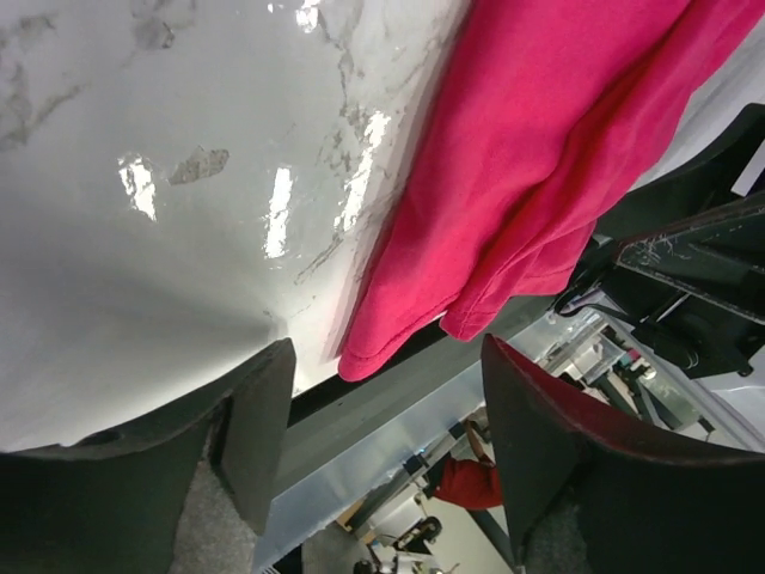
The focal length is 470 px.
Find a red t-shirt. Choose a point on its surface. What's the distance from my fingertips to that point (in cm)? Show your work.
Where the fingertips would meet: at (383, 347), depth ≈ 14.9 cm
Red t-shirt: at (471, 487), depth ≈ 342.2 cm
Ahead = object depth - fingertip depth = 342.2 - 14.9 = 327.3 cm
Right of the fingertips ≈ 60.5 cm
Down from the fingertips ≈ 143.6 cm
Straight-line distance = √(ahead² + right² + down²) = √(327.3² + 60.5² + 143.6²) = 362.5 cm
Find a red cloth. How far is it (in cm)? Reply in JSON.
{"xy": [564, 96], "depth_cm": 14.3}
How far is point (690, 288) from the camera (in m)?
0.246
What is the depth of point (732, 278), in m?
0.246
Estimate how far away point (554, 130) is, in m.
0.158
